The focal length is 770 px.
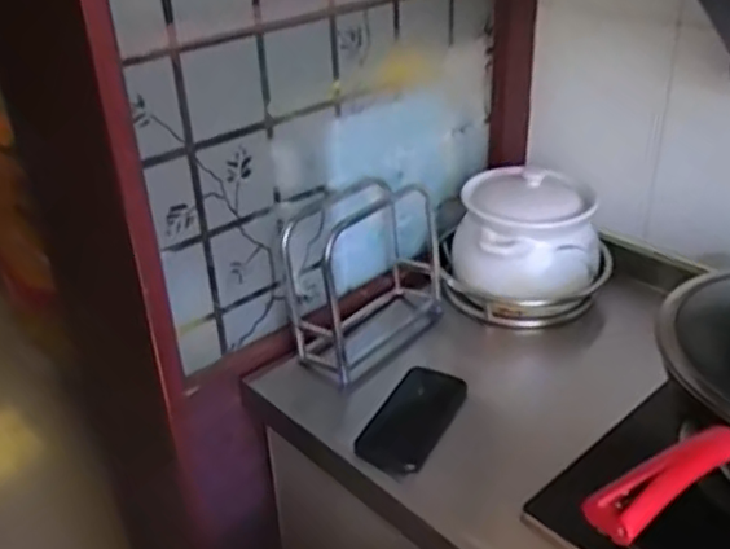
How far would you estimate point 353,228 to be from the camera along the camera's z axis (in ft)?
3.561

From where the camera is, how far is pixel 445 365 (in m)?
1.152

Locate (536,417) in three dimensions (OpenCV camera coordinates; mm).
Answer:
(259, 216, 1167)

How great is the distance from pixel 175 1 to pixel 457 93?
49.7 cm

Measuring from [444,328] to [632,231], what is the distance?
321 millimetres

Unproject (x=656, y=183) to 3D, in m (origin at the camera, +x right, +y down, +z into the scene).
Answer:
(0.425, -0.133, 1.122)

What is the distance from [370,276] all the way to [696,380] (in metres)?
0.502

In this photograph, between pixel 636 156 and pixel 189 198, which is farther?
pixel 636 156

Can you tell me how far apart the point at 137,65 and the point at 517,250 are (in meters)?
0.549

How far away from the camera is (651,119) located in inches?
42.86

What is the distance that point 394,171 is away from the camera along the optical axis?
1110 millimetres

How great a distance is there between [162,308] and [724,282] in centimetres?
63.9

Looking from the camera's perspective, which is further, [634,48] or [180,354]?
[634,48]

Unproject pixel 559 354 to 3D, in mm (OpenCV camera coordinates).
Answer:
(286, 117, 1133)

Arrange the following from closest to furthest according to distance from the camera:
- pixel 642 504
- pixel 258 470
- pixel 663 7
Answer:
1. pixel 642 504
2. pixel 663 7
3. pixel 258 470

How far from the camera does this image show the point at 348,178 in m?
1.053

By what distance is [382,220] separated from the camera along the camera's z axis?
3.634 ft

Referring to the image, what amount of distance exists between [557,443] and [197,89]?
0.752m

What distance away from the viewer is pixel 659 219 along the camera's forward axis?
114.4cm

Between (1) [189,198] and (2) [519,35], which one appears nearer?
(1) [189,198]

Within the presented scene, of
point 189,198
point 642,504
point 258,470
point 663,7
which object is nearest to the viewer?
point 642,504

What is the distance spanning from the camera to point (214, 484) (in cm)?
113.0

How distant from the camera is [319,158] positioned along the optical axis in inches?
39.56
